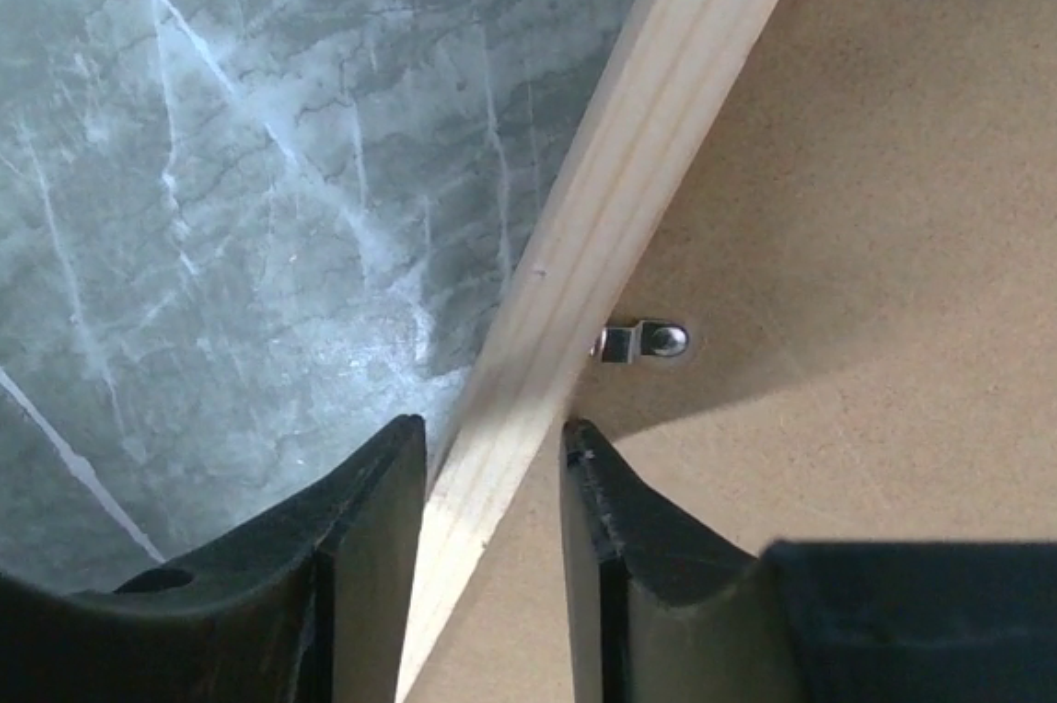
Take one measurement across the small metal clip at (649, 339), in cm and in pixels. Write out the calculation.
True span ≈ 1.7 cm
Edge pixels: (592, 347), (687, 335)
Apparent span = √((687 − 592)² + (347 − 335)²) = 96 px
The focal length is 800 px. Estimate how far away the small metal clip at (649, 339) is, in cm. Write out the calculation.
Distance = focal length × true span / apparent span = 800 × 1.7 / 96 = 14.2 cm
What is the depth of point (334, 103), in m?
0.132
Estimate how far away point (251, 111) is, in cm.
13.4
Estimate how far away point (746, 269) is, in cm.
13.3
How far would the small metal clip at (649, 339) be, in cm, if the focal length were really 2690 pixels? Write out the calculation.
Distance = focal length × true span / apparent span = 2690 × 1.7 / 96 = 47.6 cm
